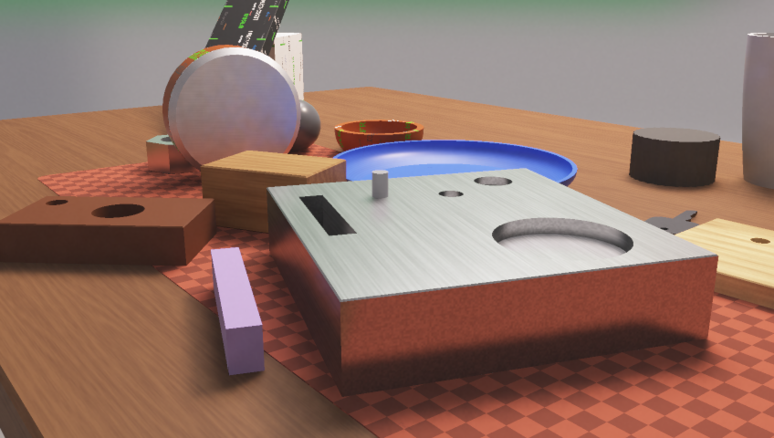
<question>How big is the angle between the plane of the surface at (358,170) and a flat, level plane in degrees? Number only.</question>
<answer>26</answer>
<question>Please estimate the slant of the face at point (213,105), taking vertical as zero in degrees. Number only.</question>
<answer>0</answer>
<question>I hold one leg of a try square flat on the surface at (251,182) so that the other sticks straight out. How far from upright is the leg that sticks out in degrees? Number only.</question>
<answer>90</answer>
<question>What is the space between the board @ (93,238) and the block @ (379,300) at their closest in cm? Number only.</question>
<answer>3</answer>
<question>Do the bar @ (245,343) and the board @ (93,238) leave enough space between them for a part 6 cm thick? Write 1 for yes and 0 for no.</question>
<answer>0</answer>
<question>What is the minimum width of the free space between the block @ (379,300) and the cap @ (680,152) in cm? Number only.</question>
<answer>14</answer>
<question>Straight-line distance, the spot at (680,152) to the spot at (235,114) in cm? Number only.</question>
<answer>28</answer>
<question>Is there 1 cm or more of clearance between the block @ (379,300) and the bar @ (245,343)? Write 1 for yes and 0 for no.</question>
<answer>1</answer>
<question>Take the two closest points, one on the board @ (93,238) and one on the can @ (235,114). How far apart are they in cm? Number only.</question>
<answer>9</answer>
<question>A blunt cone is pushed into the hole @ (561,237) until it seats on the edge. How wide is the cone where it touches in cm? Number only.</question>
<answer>5</answer>
